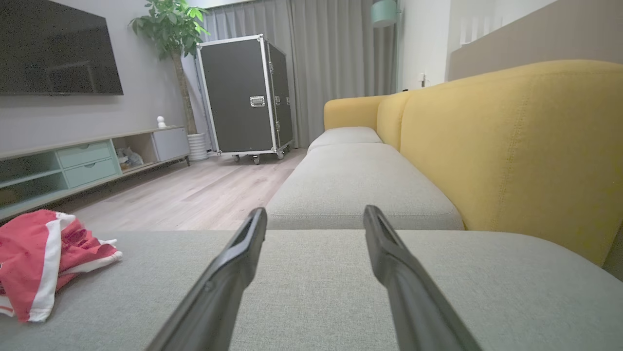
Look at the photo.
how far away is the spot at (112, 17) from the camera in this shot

230 centimeters

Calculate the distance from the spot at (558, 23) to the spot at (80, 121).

315 centimeters

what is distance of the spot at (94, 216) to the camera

165 centimeters

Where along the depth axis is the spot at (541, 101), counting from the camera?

46 centimeters

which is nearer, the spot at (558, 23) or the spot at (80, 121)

the spot at (558, 23)

